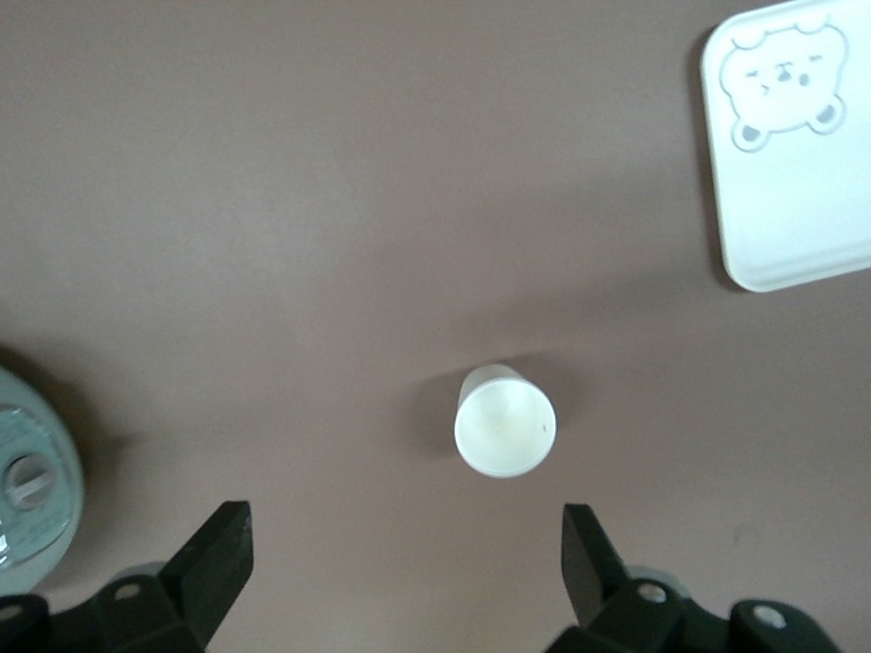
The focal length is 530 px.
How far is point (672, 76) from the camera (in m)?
0.423
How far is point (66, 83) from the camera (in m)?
0.415
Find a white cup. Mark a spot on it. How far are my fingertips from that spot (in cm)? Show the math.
Where the fingertips would meet: at (406, 531), depth ≈ 16.4 cm
White cup: at (524, 422), depth ≈ 41.6 cm
Ahead = object depth − fingertip depth = 41.6 − 16.4 = 25.2 cm
Right of the fingertips ≈ 7.7 cm
Down from the fingertips ≈ 0.9 cm
Total distance = √(ahead² + right² + down²) = √(25.2² + 7.7² + 0.9²) = 26.4 cm
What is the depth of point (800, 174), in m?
0.439
